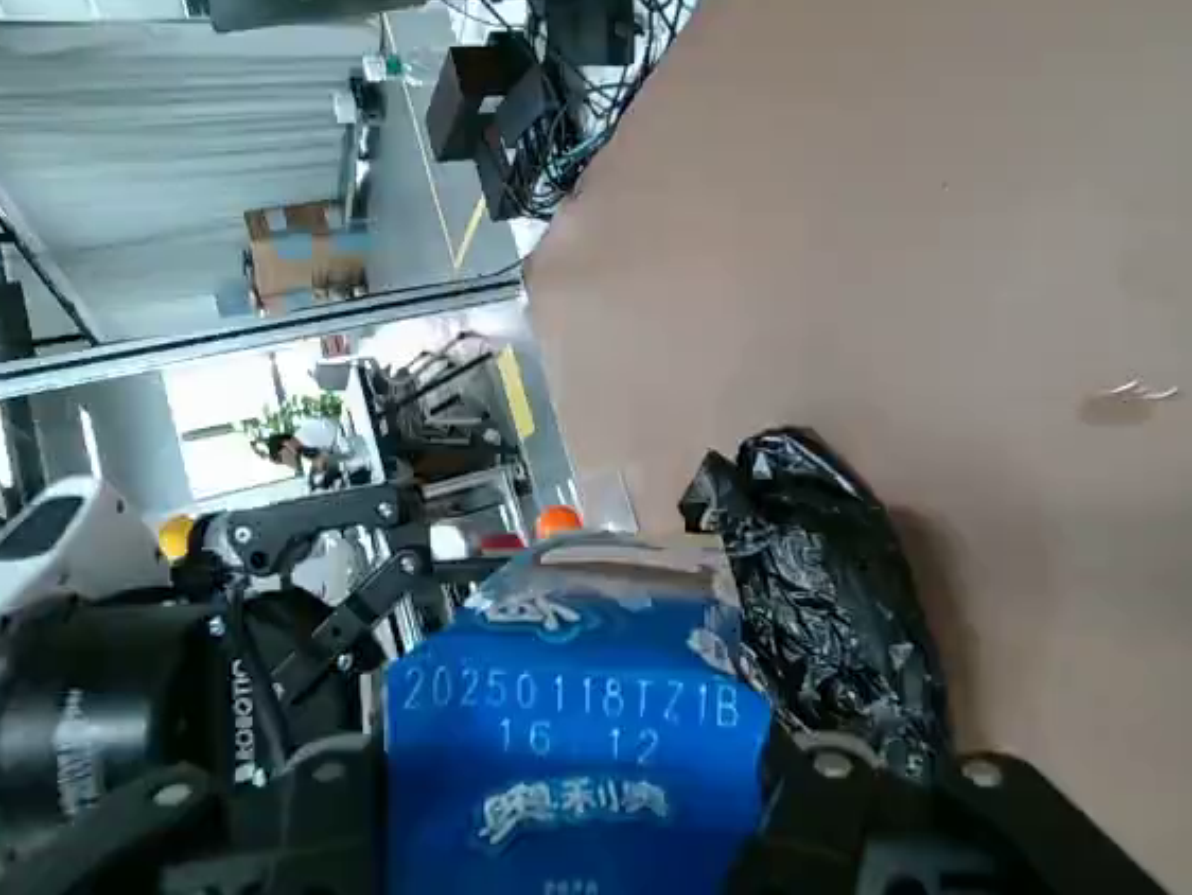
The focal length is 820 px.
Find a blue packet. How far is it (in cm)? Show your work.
Pixel: (575, 734)
Edge pixels: (387, 714), (768, 714)
Size in pixels = 768 - 387 = 381 px
Physical size ≈ 5.5 cm
Depth = focal length * physical size / size in pixels = 820 * 5.5 / 381 = 11.8 cm
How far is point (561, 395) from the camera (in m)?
1.433
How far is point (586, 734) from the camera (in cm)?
11.7
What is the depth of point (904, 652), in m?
0.672
